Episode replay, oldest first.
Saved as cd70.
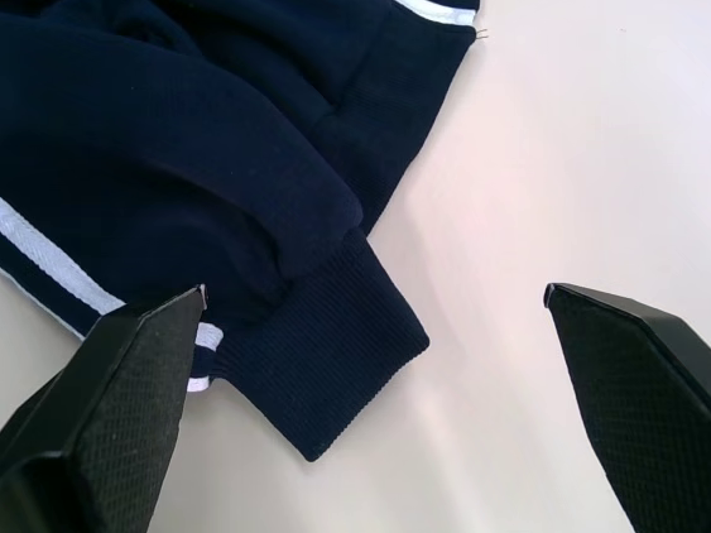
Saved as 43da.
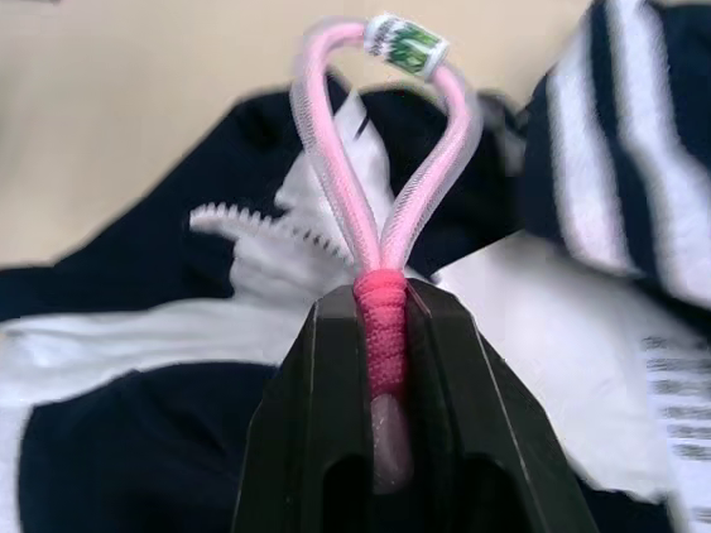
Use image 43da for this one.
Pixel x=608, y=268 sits 13.8 centimetres from the camera.
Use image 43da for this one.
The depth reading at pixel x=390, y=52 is 11.1 centimetres.
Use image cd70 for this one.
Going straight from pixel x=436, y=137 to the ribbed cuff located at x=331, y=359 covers 11.8 centimetres.
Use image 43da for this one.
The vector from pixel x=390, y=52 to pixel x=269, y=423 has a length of 8.6 centimetres.
